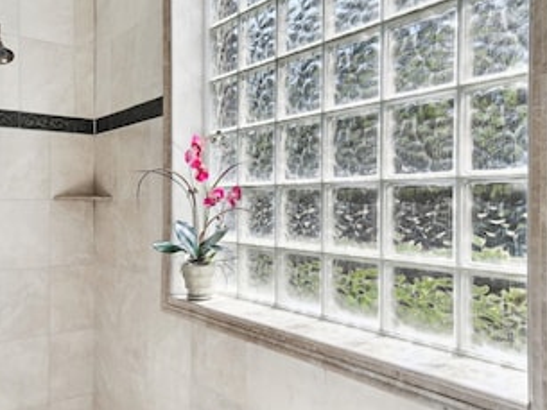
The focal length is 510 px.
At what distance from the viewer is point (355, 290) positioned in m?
1.31

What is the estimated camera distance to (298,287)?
4.81 ft

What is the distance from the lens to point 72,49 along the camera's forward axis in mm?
2166

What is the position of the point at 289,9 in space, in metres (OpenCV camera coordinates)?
(0.04, -0.57, 1.50)

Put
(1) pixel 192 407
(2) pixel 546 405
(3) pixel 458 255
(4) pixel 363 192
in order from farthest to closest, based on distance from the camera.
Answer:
(1) pixel 192 407
(4) pixel 363 192
(3) pixel 458 255
(2) pixel 546 405

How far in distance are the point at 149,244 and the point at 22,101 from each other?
0.85 metres

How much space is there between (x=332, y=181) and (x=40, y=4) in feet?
5.14

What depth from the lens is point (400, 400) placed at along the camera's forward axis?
3.42 ft

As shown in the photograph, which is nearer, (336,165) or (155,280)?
(336,165)

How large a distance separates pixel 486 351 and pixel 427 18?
28.1 inches

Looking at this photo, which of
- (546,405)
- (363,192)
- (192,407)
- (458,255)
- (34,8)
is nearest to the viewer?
(546,405)

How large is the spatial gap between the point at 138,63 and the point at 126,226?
0.64 m

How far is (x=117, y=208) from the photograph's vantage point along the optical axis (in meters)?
2.05

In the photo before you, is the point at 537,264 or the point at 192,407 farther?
the point at 192,407

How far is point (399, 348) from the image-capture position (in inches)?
44.7

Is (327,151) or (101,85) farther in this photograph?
(101,85)

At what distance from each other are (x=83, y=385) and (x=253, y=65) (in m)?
1.60

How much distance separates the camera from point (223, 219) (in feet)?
5.56

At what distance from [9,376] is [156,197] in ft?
3.34

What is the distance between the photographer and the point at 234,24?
1.70 m

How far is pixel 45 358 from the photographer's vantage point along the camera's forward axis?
2.10 meters

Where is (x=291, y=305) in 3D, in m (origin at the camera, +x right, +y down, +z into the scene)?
(0.04, 0.29, 1.48)

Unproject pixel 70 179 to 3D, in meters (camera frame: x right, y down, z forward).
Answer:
(-0.90, -0.11, 2.17)
